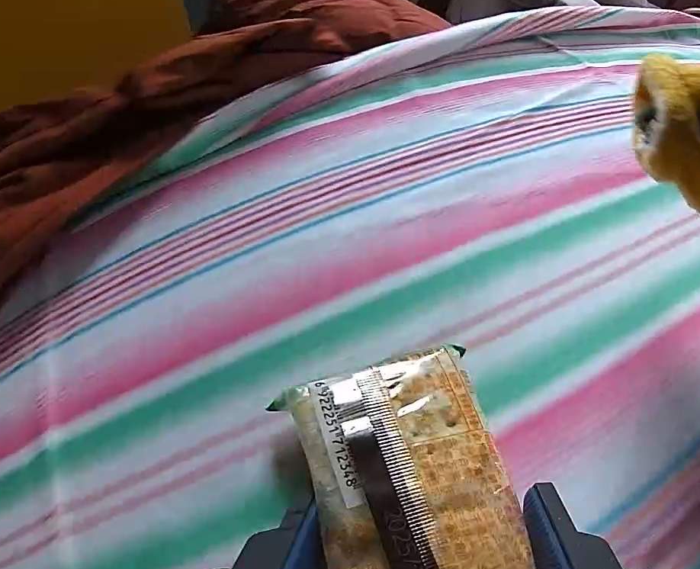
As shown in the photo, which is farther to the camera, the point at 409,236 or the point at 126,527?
the point at 409,236

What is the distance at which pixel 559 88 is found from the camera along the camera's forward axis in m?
0.259

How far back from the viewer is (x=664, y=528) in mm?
99

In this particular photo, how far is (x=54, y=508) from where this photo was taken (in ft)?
0.412

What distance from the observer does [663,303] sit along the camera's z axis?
0.492ft

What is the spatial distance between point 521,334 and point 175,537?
0.423 feet

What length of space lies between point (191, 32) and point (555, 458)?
0.782 metres

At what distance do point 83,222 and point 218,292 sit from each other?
0.361 ft

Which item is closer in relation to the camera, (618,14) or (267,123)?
(267,123)

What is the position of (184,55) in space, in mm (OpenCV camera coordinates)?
(-96, -131, 230)

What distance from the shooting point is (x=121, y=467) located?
13.3cm

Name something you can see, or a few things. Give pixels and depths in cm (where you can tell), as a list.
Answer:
- clear cracker packet (419, 531)
- rust-red blanket (46, 157)
- striped cloth (245, 324): 16.4 cm

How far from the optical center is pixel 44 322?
0.181 m

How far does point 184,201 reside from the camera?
21.6 cm

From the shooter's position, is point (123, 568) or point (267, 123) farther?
point (267, 123)

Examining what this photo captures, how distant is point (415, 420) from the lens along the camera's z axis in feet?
0.354

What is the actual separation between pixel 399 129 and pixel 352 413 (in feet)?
0.552

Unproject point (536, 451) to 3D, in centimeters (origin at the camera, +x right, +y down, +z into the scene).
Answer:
(5.4, 4.8, 12.2)
